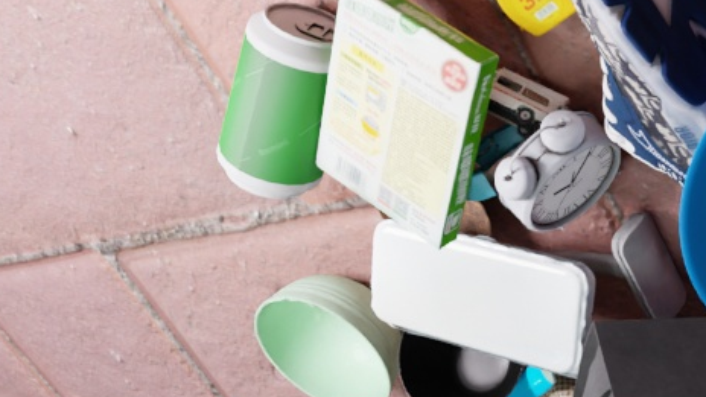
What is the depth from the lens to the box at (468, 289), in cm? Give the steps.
Edge pixels: (370, 262), (590, 321)
True size across the view ≈ 18.9 cm
Apparent size = √((590 - 370)² + (321 - 262)²) = 228 px
Focal length ≈ 1400 px
Distance from the camera = focal length · true size / apparent size = 1400 · 18.9 / 228 = 116.1 cm
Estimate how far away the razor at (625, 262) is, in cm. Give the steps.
Edge pixels: (623, 219), (677, 316)
True size across the view ≈ 9.0 cm
Apparent size = √((677 - 623)² + (316 - 219)²) = 111 px
Distance from the camera = focal length · true size / apparent size = 1400 · 9.0 / 111 = 113.5 cm
